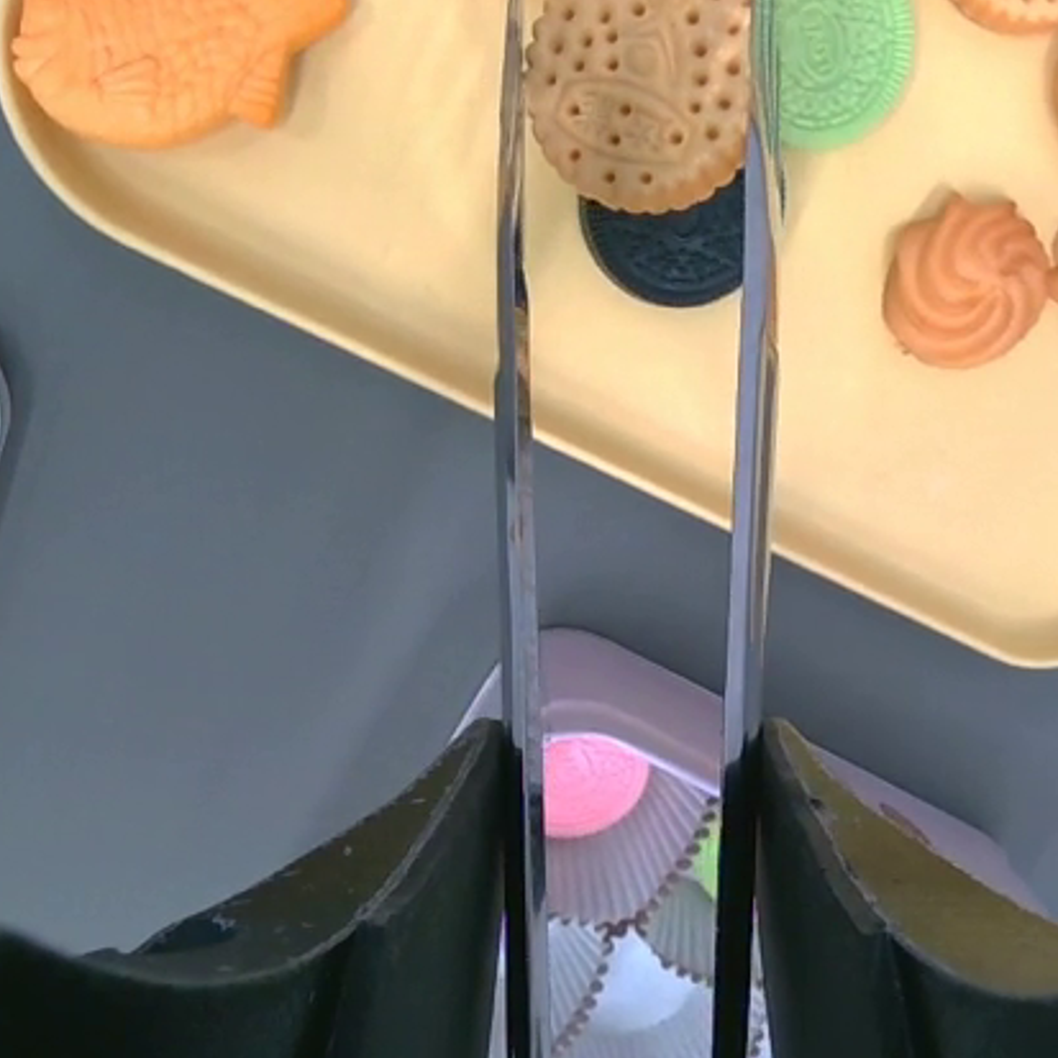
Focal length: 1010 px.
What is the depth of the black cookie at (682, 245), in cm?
22.4
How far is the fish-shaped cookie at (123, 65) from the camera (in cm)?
18.5
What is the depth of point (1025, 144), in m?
0.242
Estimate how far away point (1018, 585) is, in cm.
28.8
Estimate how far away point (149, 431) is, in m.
0.236
